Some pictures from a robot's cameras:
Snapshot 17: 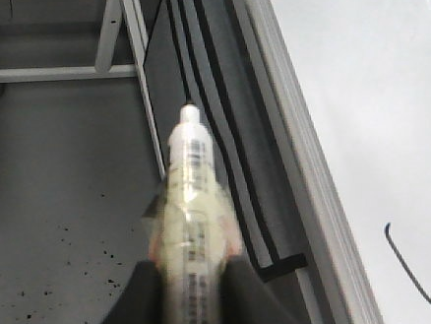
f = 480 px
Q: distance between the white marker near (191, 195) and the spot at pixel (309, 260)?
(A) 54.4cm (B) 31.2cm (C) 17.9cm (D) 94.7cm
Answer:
(B)
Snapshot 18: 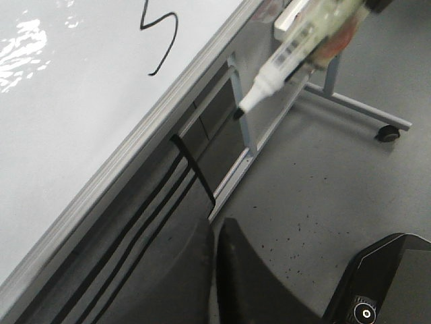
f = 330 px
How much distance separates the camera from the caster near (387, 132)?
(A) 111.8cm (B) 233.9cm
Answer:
(A)
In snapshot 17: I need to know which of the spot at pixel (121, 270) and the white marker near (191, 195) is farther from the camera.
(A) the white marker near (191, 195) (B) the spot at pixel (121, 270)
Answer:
(B)
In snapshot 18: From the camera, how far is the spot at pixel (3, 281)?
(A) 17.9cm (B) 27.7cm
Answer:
(B)
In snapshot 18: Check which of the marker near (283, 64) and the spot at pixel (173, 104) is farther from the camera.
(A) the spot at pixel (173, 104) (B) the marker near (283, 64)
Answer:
(A)
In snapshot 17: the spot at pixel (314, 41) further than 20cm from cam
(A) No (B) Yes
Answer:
(B)
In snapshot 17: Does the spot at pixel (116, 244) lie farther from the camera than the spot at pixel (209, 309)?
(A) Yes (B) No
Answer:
(A)
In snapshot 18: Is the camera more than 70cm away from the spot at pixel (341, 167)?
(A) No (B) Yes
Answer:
(B)
